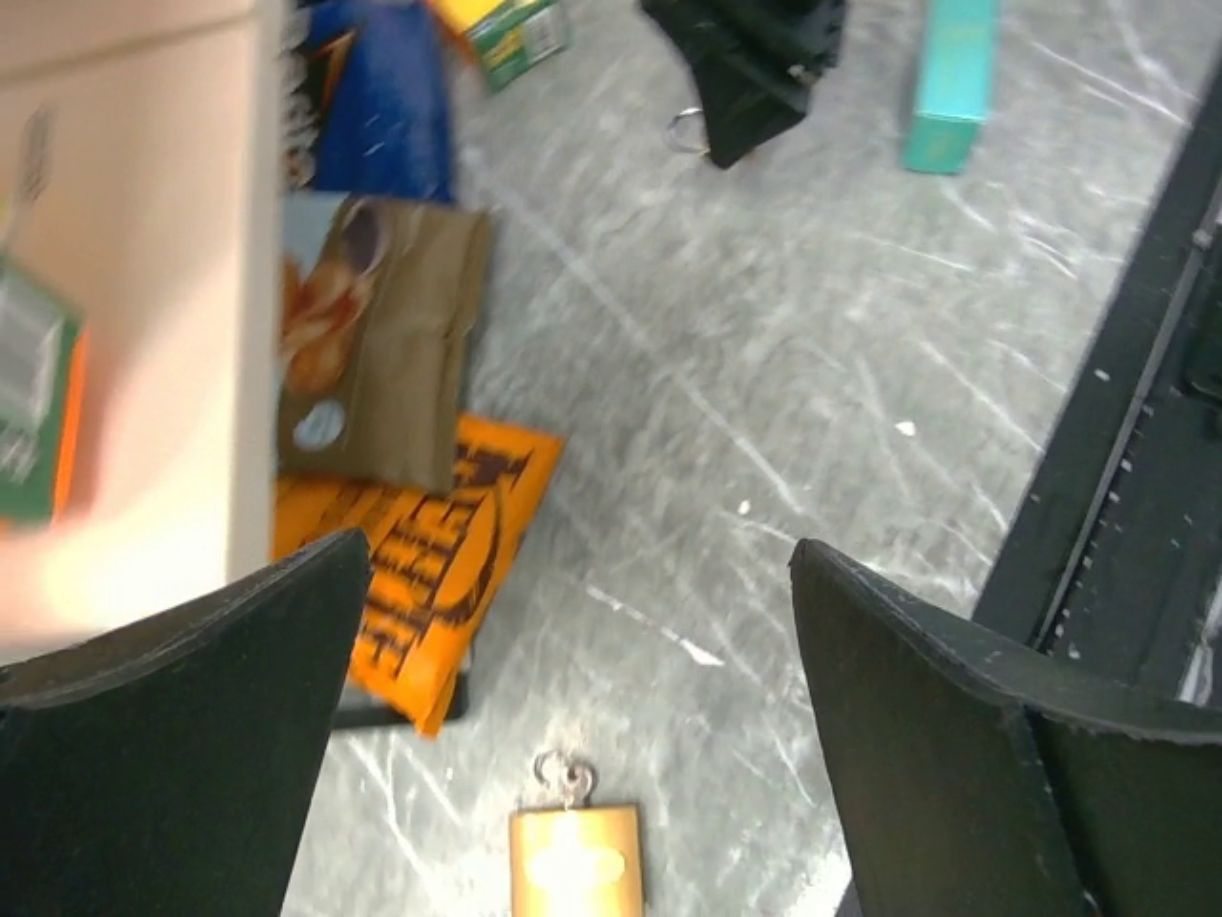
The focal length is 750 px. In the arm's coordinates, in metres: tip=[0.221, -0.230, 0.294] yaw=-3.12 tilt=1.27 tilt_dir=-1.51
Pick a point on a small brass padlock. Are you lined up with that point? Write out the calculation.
Small brass padlock: at (575, 854)
Going straight down, the gripper lands at: (663, 687)
Error right in the picture ≈ -0.045 m
Error up in the picture ≈ -0.082 m
Picture right, in the arm's axes = (cos(yaw), sin(yaw)) = (cos(-3.12), sin(-3.12)) = (-1.000, -0.022)
Picture up, in the arm's axes = (-sin(yaw), cos(yaw)) = (0.022, -1.000)
Move = error right × picture right + error up × picture up = -0.045 × (-1.000, -0.022) + (-0.082) × (0.022, -1.000) = (0.043, 0.083) m
Target = tip + move = (0.221, -0.230) + (0.043, 0.083) = (0.264, -0.147) m
Length of the move = √(0.043² + 0.083²) = 0.093 m
Lined up (within 0.02 m)? 0.093 ≥ 0.02, so no
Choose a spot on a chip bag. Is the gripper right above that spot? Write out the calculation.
Chip bag: at (443, 549)
Going straight down, the gripper lands at: (663, 687)
Error right in the picture ≈ -0.109 m
Error up in the picture ≈ 0.062 m
Picture right, in the arm's axes = (cos(yaw), sin(yaw)) = (cos(-3.12), sin(-3.12)) = (-1.000, -0.022)
Picture up, in the arm's axes = (-sin(yaw), cos(yaw)) = (0.022, -1.000)
Move = error right × picture right + error up × picture up = -0.109 × (-1.000, -0.022) + 0.062 × (0.022, -1.000) = (0.110, -0.060) m
Target = tip + move = (0.221, -0.230) + (0.110, -0.060) = (0.331, -0.290) m
Length of the move = √(0.110² + (-0.060)²) = 0.125 m
Lined up (within 0.02 m)? 0.125 ≥ 0.02, so no
